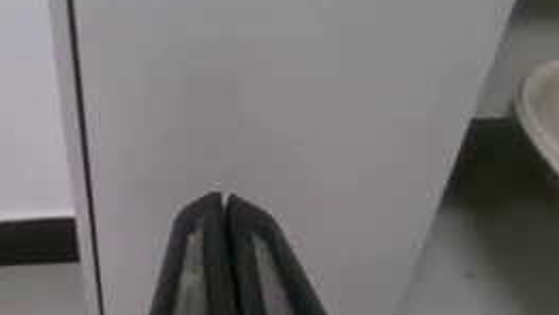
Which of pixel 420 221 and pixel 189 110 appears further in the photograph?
pixel 420 221

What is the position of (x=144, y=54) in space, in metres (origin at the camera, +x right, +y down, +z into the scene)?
(-0.071, -0.054, 0.370)

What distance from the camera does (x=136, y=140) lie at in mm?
401

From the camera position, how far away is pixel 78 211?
41.9 cm

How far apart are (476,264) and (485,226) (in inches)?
1.89

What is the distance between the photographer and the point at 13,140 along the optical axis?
67.5 centimetres

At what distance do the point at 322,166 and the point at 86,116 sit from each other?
0.488 ft

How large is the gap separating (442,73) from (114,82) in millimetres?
185

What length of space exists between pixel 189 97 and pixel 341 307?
22.8 centimetres

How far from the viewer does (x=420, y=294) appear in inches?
25.76

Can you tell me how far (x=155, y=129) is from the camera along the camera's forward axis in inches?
15.77

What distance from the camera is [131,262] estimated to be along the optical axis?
1.506 feet

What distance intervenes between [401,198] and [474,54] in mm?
105

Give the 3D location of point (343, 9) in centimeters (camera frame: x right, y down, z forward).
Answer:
(3.1, -7.5, 38.3)

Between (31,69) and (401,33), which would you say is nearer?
(401,33)

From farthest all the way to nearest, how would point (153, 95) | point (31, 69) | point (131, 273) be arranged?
point (31, 69) → point (131, 273) → point (153, 95)

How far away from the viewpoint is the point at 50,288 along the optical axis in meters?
0.732

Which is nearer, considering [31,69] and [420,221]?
[420,221]

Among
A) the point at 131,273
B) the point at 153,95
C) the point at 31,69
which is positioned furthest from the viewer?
the point at 31,69

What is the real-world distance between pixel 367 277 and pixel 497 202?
0.883ft

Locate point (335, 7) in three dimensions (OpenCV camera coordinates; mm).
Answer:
(27, -76, 381)

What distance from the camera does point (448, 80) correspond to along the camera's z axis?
0.428 m

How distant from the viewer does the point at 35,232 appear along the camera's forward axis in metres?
0.731
